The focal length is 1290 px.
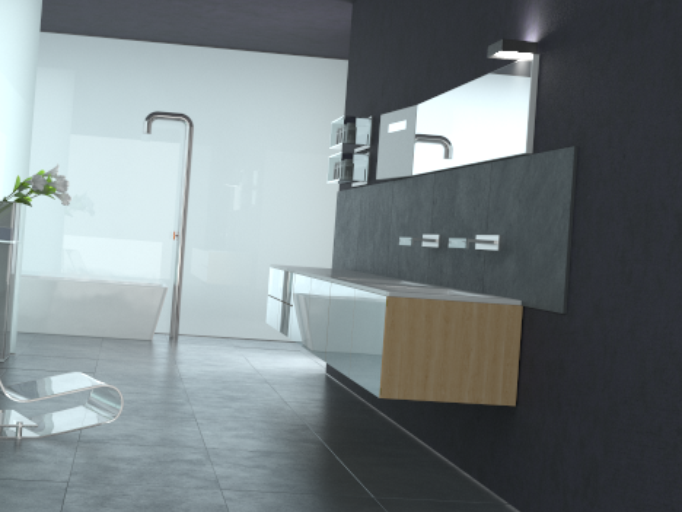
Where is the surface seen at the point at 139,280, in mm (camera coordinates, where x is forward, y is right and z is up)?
(16698, -2621, -321)

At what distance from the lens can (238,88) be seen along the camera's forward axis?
55.3 ft

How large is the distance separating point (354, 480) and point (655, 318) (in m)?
2.58

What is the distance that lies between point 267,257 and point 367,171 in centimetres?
555

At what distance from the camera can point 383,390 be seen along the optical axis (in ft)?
22.1

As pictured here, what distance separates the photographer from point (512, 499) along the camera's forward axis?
270 inches

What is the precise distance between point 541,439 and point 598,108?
1667mm

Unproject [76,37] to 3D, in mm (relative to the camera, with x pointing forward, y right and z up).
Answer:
(16495, -3412, 2818)

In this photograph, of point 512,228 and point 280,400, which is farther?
point 280,400

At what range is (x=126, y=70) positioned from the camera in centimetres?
1661

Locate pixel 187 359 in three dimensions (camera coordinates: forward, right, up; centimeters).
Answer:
(1355, -162, -109)

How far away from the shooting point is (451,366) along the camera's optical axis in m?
6.80

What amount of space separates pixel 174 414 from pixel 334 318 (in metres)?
1.69

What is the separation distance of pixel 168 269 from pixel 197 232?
606 millimetres

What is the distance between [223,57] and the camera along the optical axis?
16810mm

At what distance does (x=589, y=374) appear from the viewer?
5.87m

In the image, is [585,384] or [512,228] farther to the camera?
[512,228]

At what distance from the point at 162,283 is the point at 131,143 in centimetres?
186

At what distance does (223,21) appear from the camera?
14.8m

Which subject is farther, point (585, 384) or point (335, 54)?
point (335, 54)

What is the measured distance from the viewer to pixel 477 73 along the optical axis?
8.15 m

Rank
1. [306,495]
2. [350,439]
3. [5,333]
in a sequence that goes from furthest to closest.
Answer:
1. [5,333]
2. [350,439]
3. [306,495]

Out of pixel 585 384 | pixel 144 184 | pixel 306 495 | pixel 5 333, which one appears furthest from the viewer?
pixel 144 184
